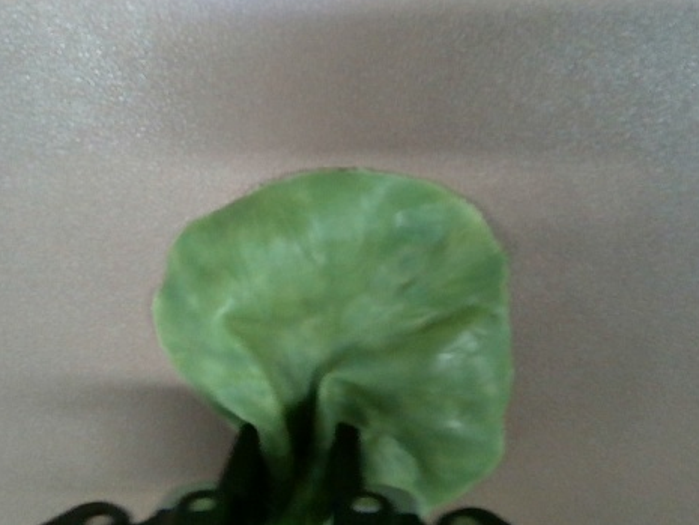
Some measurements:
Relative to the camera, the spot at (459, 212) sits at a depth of 13.1 centimetres.
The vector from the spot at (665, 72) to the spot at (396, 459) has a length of 10.6 centimetres.
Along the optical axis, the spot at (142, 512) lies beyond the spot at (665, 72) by 3.3 centimetres.
